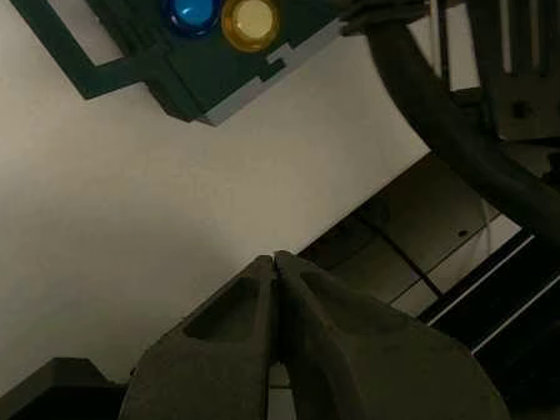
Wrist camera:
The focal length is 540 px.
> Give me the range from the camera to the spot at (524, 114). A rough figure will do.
14 centimeters
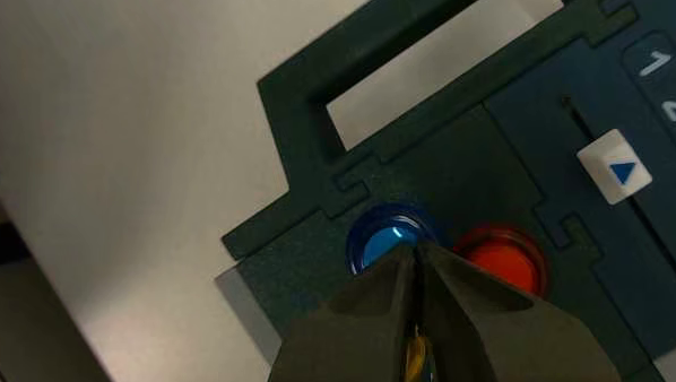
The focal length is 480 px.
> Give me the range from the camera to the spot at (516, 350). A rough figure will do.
7 centimeters
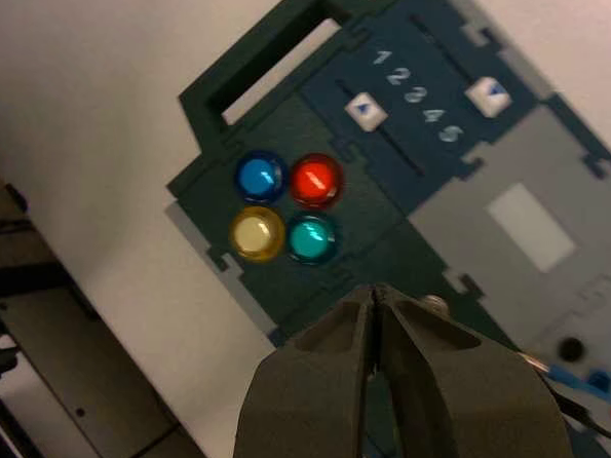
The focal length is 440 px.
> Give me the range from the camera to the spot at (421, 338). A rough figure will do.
9 centimeters
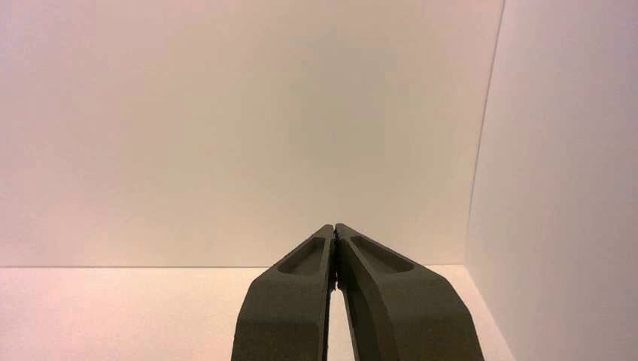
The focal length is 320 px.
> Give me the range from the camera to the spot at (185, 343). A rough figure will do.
52 centimeters
